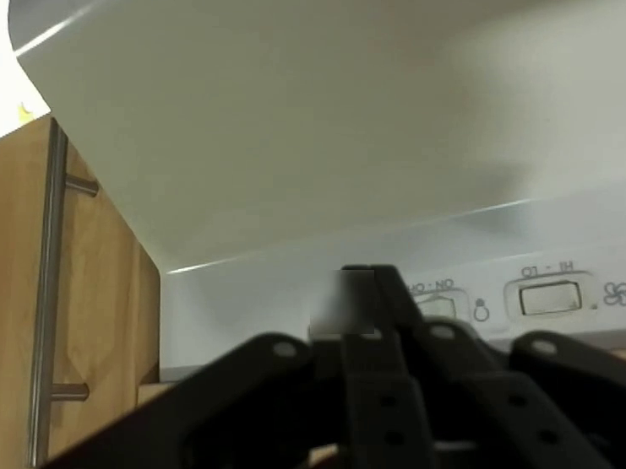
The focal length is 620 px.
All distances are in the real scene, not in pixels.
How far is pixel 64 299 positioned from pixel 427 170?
269 millimetres

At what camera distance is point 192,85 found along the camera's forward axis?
0.233m

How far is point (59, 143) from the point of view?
40.0 centimetres

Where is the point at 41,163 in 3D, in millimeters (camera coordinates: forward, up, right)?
(457, 54, -206)

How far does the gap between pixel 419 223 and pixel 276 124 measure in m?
0.077

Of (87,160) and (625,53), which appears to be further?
(87,160)

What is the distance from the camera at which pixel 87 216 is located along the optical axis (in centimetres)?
40.6

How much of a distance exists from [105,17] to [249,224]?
0.393 feet

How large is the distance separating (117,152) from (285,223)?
8.3 centimetres

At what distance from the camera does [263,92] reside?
0.230 metres

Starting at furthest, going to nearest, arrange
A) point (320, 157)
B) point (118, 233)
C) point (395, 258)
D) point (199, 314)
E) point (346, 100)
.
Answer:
point (118, 233) > point (199, 314) > point (395, 258) > point (320, 157) > point (346, 100)

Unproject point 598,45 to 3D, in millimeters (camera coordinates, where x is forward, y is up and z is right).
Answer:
(196, 57, 86)

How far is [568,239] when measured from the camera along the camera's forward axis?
238 millimetres

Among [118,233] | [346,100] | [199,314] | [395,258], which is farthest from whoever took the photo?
[118,233]

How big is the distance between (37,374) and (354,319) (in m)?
0.267

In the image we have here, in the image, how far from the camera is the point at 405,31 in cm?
20.1

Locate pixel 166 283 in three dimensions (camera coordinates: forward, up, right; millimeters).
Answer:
(358, -29, -86)

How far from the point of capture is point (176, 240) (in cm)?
32.8

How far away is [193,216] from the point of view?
304mm

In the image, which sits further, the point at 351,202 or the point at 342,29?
the point at 351,202

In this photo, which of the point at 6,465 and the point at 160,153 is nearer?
the point at 160,153

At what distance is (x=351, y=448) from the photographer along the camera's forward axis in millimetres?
87

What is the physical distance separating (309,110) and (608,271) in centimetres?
12.2
